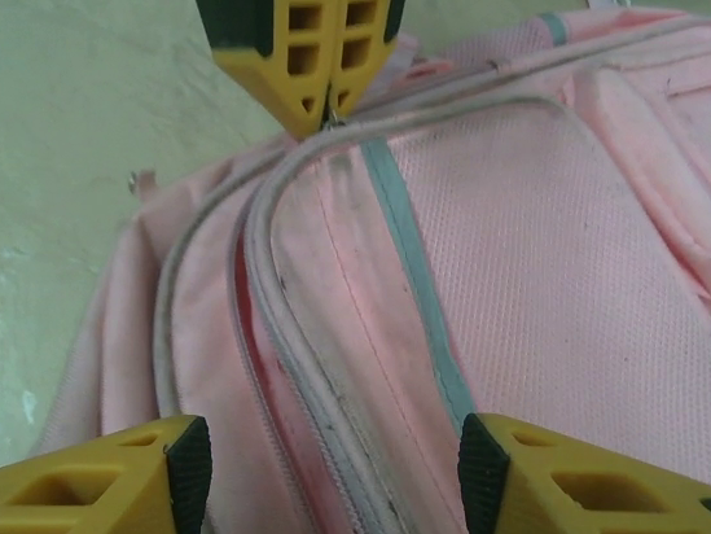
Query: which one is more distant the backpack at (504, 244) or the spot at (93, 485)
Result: backpack at (504, 244)
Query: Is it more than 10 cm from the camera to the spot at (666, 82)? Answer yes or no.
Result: yes
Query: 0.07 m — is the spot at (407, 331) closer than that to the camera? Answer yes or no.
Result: no
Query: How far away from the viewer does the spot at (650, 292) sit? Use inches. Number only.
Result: 7.2
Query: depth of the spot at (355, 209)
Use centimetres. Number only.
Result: 15.6
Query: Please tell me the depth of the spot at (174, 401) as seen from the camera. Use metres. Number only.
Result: 0.135
